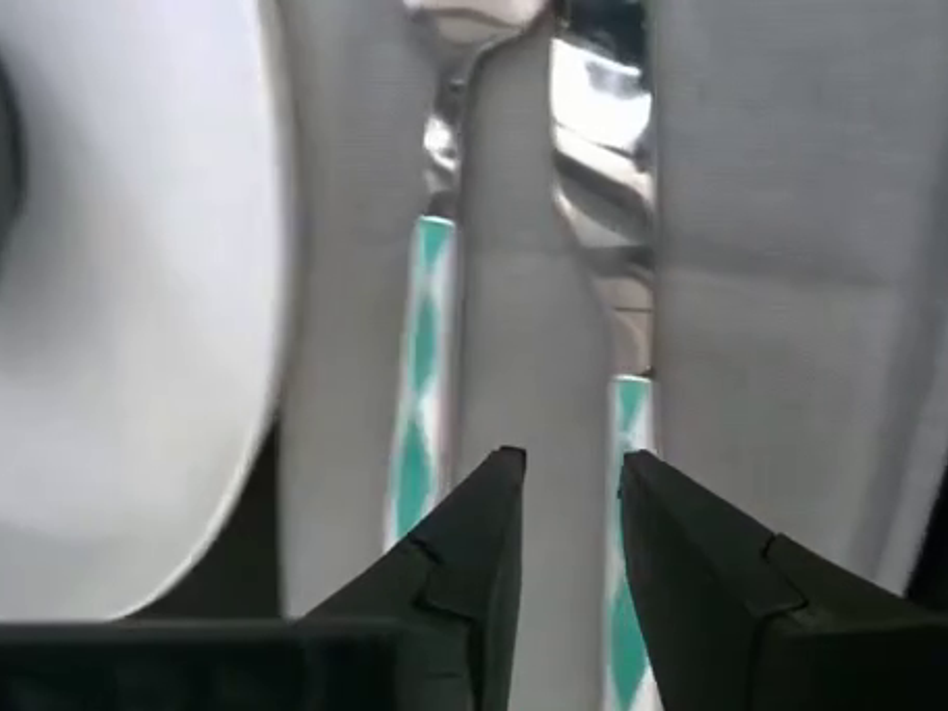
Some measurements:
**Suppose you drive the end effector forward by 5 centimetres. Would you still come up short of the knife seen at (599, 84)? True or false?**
false

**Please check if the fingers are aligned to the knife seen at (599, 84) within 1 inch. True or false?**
false

